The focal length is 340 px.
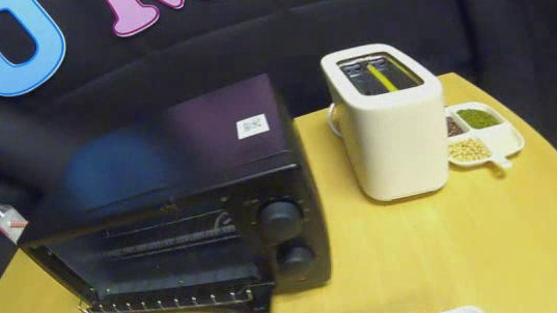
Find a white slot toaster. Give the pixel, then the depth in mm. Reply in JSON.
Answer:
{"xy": [389, 123], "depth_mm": 361}

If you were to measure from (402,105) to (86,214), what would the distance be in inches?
13.88

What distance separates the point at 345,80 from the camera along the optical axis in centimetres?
43.2

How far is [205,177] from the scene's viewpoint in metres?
0.273

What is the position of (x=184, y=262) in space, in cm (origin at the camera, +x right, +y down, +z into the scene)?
(-11.8, 15.8, 40.8)

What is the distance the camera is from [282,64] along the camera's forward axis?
30.23 inches

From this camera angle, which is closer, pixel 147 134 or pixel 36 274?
pixel 147 134

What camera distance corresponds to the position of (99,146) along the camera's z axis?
43.4cm

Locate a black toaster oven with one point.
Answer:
[187,211]

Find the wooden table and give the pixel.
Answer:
(446,258)

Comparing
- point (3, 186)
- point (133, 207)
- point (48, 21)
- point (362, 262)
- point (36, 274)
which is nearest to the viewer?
point (133, 207)

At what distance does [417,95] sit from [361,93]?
73 mm

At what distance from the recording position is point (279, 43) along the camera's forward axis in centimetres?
74.2

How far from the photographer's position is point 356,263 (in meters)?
0.367

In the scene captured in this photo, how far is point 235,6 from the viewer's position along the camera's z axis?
2.249 ft

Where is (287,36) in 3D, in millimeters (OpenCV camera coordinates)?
(44, -310, 739)

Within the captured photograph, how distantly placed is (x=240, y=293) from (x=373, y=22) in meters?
0.747

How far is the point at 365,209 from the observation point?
0.436 m

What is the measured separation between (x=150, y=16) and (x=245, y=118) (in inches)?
19.55

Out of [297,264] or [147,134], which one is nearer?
[297,264]
